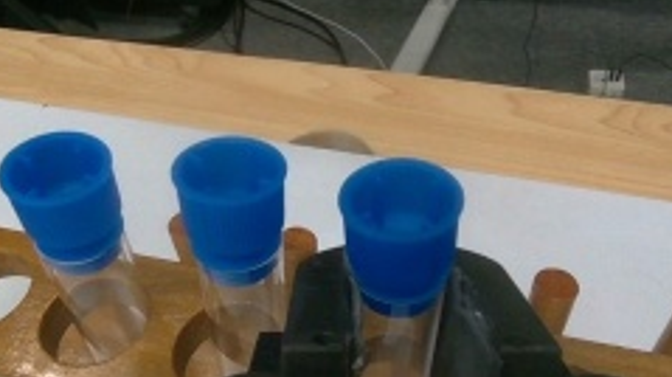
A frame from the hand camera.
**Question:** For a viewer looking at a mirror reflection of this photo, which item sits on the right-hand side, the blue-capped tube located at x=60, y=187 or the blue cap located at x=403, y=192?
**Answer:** The blue-capped tube.

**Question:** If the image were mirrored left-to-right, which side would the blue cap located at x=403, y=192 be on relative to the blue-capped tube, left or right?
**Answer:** Left.

